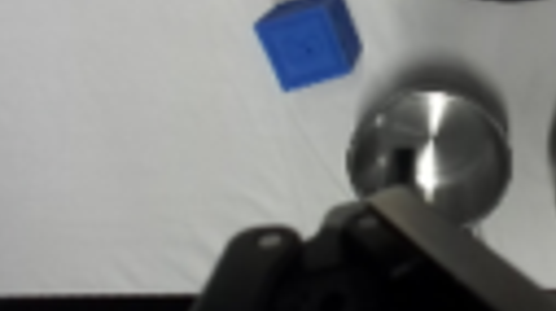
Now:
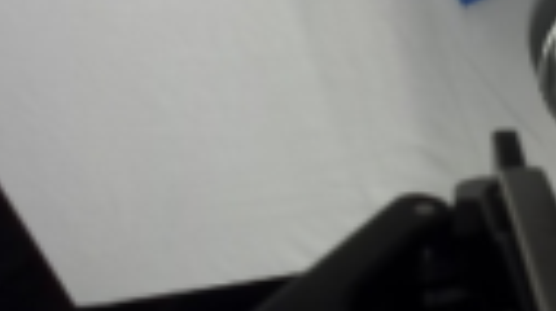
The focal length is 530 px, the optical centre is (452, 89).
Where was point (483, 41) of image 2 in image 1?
[315, 116]
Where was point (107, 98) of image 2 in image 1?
out of view
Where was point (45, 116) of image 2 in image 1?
out of view
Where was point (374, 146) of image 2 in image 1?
[205, 191]
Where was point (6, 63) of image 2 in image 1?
out of view
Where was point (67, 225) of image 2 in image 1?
out of view
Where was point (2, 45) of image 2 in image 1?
out of view
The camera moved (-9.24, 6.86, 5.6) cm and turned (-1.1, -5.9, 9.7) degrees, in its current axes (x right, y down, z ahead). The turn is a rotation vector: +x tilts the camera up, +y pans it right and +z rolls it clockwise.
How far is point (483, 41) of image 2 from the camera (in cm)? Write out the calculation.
In image 1: (315, 116)
Lens distortion: small
Corrected for the turn = (315, 116) rotated by (1.1, 5.9, -9.7) degrees = (377, 123)
Shift in x = 377 - 483 = -106 px
Pixels from centre = 377 - 452 = -75 px
Depth = (focal length · move right - pixels from centre · move ahead) / shift = (530 · (-9.24) - (-75) · 5.6) / (-106) = (-4897.2 - (-420)) / (-106) = -4477.2 / (-106) = 42.2 cm
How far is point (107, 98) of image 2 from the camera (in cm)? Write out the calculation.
In image 1: out of view, so can't triangulate
Estimated depth ≈ 45.0 cm
